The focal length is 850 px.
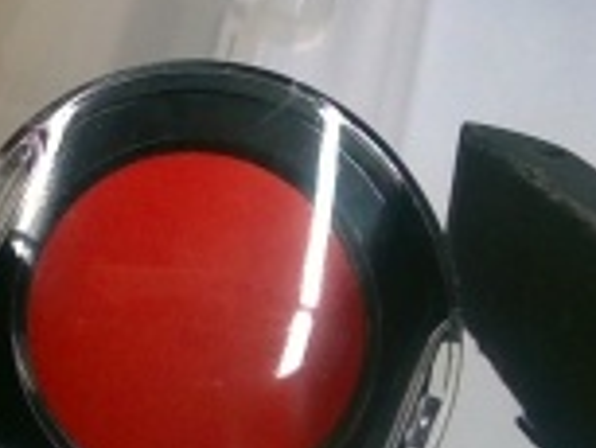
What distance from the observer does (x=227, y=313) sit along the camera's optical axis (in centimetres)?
8.8

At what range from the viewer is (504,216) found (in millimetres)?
95

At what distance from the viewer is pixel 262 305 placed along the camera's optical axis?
8.9 centimetres

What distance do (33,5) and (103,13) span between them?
0.02 metres

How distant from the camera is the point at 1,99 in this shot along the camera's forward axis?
0.848ft

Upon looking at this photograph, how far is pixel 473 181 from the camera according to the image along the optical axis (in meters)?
0.10

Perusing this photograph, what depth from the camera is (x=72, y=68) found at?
0.21 metres

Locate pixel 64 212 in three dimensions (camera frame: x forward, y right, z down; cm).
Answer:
(8.7, -2.5, -0.1)

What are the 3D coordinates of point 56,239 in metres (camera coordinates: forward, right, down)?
(0.086, -0.025, 0.002)

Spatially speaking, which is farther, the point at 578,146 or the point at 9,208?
the point at 578,146

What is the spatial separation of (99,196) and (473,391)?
0.19m

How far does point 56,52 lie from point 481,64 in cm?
14.6

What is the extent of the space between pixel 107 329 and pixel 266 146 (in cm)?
2.6

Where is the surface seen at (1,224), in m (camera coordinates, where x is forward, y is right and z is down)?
(0.085, -0.031, 0.000)

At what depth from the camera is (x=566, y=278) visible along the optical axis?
0.279 feet

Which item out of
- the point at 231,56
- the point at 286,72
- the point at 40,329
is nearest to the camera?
the point at 40,329

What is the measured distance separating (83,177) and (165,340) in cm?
1.9

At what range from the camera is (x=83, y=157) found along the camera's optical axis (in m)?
0.09

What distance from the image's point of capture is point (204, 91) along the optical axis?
0.303ft

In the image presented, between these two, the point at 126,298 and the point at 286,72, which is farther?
the point at 286,72

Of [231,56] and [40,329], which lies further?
[231,56]

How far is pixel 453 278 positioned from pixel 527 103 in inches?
8.19

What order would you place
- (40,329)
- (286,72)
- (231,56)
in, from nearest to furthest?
(40,329) → (231,56) → (286,72)
